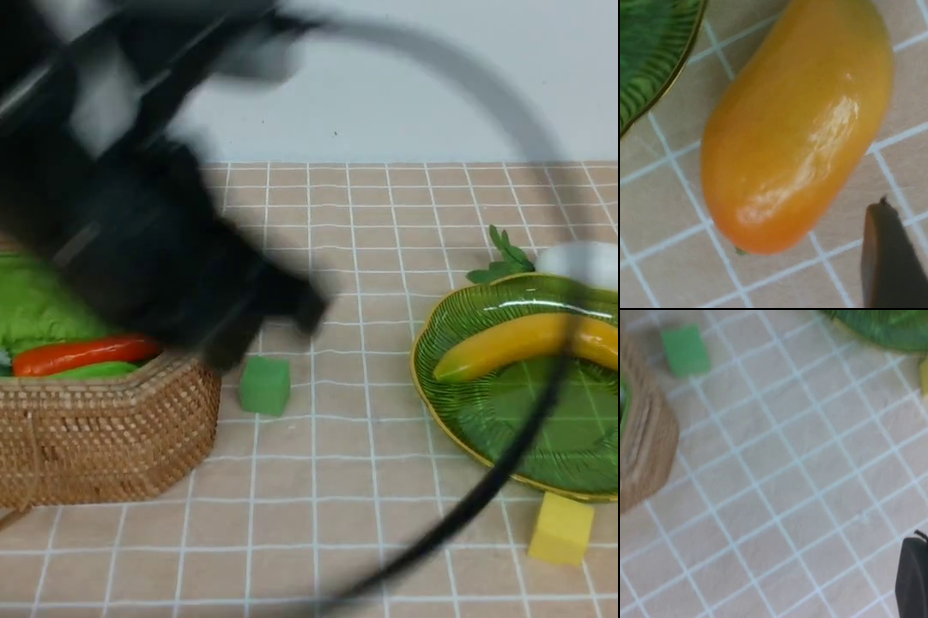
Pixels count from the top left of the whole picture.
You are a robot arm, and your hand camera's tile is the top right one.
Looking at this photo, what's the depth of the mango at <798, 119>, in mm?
198 mm
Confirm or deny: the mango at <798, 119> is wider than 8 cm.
no
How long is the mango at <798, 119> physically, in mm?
114 mm
